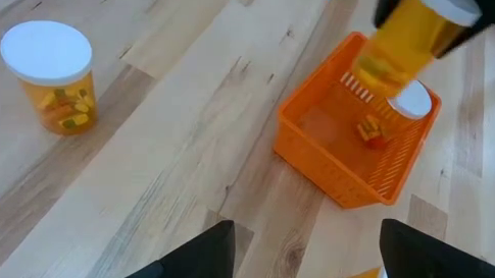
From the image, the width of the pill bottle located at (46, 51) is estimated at 46 millimeters.
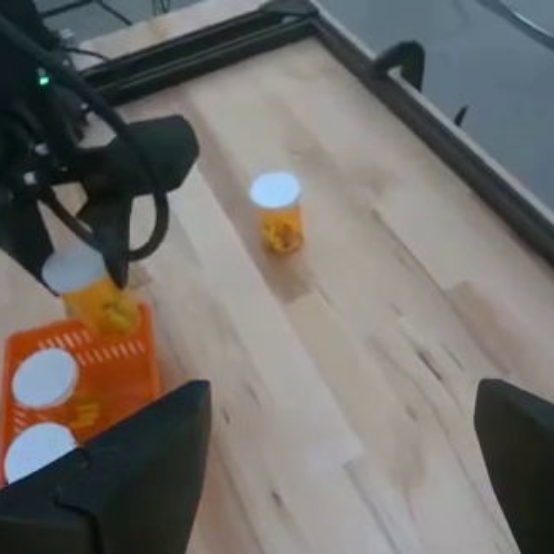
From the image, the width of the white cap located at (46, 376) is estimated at 47 millimeters.
